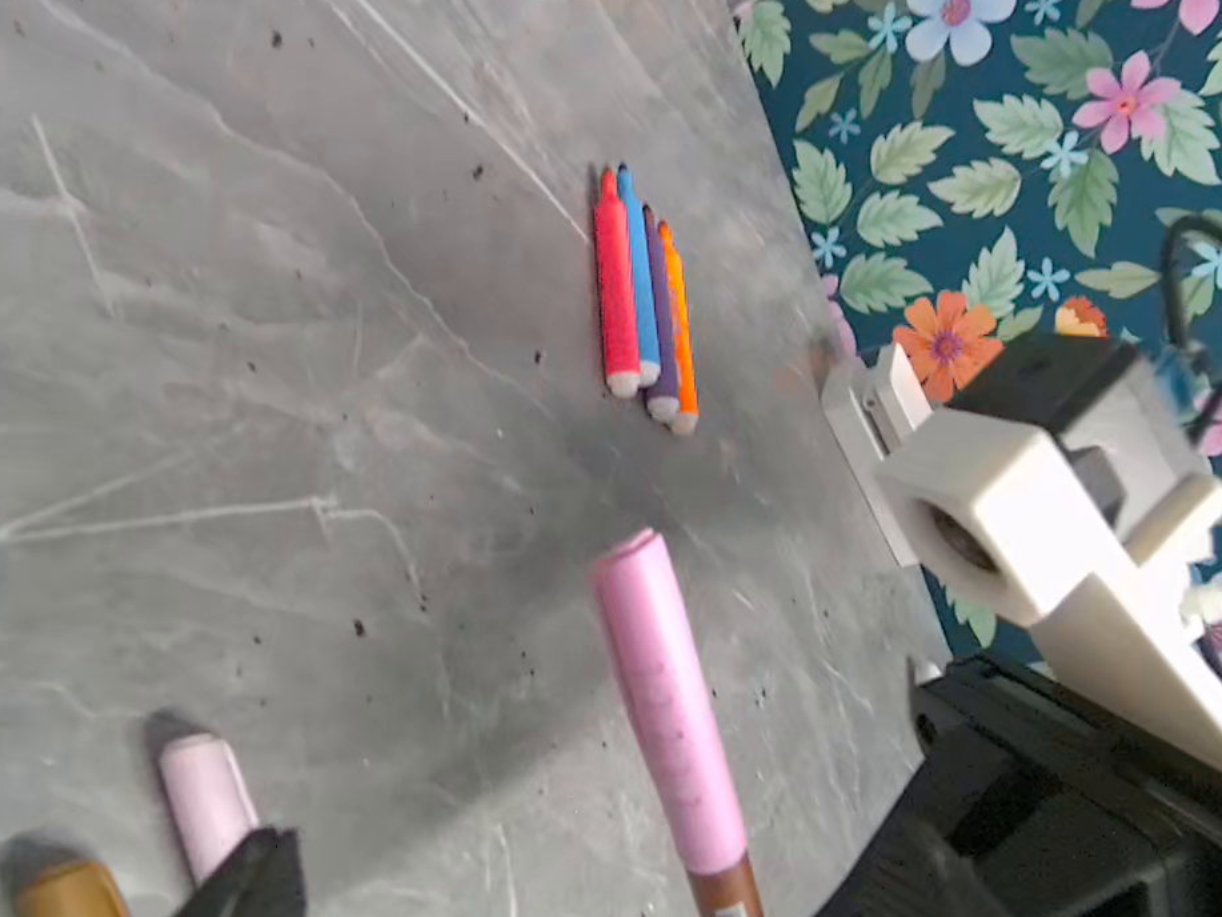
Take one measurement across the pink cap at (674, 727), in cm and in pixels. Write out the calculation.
Real size ≈ 5.8 cm
Endpoints: (622, 543), (716, 872)
Apparent size = √((716 − 622)² + (872 − 543)²) = 342 px
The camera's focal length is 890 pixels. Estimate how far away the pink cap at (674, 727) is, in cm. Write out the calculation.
Distance = focal length × real size / apparent size = 890 × 5.8 / 342 = 15.1 cm
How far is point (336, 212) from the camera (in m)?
0.295
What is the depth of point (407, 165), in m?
0.336
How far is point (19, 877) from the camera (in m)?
0.166
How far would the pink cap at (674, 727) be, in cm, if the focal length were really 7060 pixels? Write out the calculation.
Distance = focal length × real size / apparent size = 7060 × 5.8 / 342 = 119.7 cm
